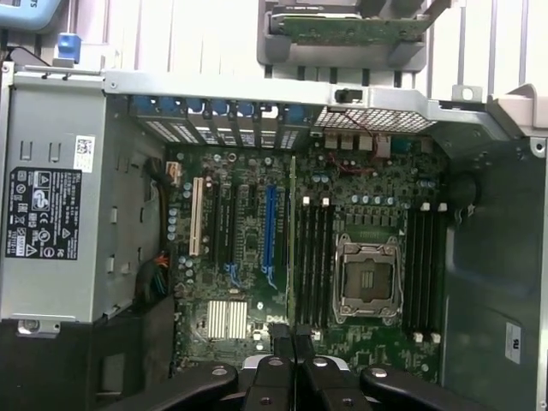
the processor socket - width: 77mm
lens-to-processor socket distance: 389mm
